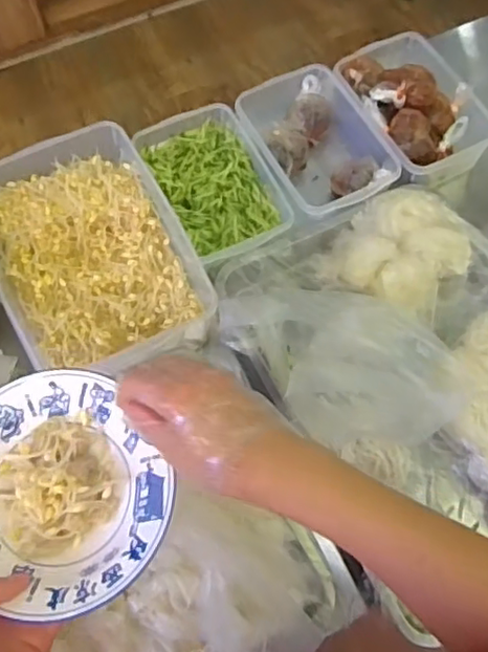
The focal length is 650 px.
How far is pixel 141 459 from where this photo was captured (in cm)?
56.7

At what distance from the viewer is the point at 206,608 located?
2.175ft

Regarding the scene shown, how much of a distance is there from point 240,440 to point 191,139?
22.11 inches

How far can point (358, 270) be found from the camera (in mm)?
821

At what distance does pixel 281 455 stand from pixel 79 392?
0.726 ft

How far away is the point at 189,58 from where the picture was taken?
209.4 centimetres

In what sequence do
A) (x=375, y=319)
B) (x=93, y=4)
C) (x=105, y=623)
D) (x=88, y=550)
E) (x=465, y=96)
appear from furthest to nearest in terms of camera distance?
(x=93, y=4), (x=465, y=96), (x=375, y=319), (x=105, y=623), (x=88, y=550)

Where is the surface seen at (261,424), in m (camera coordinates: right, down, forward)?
(0.012, 0.067, 0.447)

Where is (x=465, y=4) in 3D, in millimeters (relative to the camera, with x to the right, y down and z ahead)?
(715, -1037, 2084)

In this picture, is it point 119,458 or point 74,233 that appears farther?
point 74,233

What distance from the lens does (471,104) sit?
0.900m

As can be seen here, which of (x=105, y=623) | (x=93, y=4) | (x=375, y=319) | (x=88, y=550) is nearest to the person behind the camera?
(x=88, y=550)

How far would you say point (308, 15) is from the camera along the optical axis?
2081 millimetres

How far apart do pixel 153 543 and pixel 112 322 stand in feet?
1.115

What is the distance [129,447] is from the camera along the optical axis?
57.4 cm

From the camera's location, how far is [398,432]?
66.9cm

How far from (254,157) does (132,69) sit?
1.392 m

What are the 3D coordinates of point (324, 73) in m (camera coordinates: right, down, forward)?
(0.115, -0.362, 0.926)

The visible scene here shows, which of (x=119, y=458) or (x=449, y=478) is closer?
(x=119, y=458)

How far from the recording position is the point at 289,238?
0.837 m

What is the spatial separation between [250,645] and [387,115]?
0.676 metres

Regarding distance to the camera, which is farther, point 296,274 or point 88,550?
point 296,274

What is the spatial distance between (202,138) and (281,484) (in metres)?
0.578
